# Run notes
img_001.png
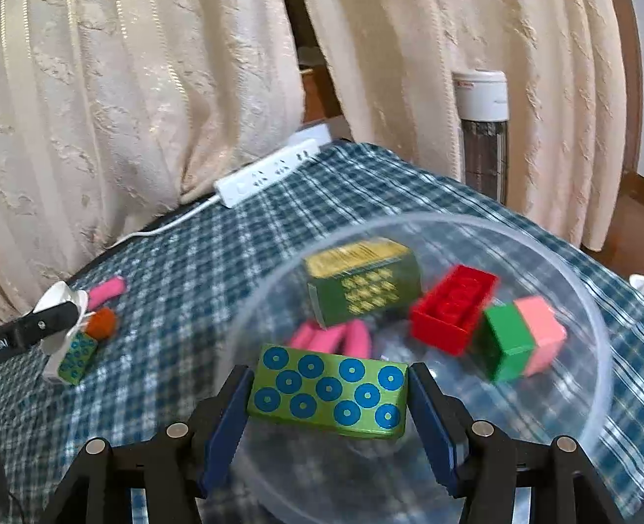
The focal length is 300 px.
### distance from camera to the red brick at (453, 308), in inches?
around 6.2 inches

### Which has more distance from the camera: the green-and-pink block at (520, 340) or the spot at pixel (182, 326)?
the spot at pixel (182, 326)

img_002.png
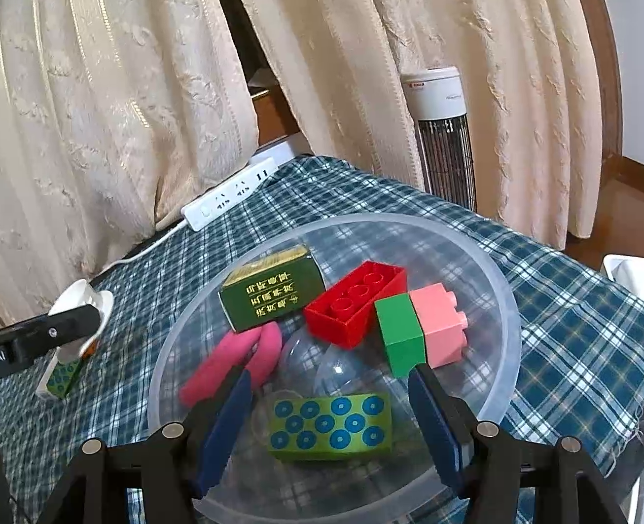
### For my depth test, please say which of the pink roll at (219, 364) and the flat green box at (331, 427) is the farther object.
the pink roll

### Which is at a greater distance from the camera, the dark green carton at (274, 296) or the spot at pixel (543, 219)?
the spot at pixel (543, 219)

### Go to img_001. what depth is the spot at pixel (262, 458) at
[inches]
around 5.2 inches

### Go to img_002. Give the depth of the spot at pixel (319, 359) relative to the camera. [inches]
around 7.2 inches

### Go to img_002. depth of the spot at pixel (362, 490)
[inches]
around 4.3 inches

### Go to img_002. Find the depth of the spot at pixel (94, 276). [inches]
around 21.2 inches

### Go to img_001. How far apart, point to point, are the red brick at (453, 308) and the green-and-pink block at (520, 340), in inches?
around 1.7 inches

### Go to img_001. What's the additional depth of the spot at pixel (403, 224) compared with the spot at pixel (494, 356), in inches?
around 3.9 inches

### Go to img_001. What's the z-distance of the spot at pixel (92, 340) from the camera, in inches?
around 10.6 inches

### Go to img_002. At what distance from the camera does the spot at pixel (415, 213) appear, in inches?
around 10.9 inches

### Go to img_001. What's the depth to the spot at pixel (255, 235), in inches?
around 13.9 inches

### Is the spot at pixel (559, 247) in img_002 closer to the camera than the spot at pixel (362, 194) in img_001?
no

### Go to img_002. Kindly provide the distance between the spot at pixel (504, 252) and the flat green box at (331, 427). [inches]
around 6.6 inches

